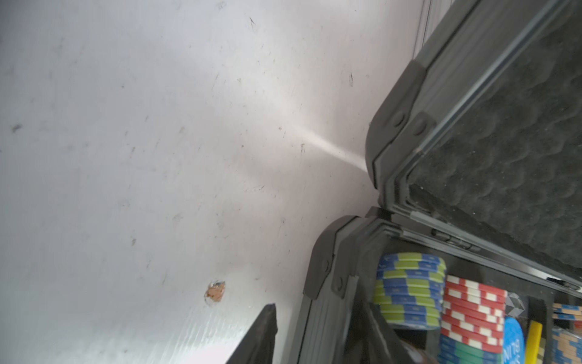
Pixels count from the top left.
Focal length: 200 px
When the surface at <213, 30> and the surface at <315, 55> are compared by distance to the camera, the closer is the surface at <213, 30>.
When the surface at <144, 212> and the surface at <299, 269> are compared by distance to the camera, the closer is the surface at <144, 212>.
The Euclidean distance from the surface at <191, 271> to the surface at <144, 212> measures 36 mm.
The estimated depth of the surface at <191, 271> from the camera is 106 mm.
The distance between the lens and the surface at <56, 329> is 84 mm.
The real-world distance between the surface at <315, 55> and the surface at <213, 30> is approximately 66 mm.
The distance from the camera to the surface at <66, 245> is 87 mm.
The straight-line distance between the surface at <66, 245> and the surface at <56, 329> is 32 mm.
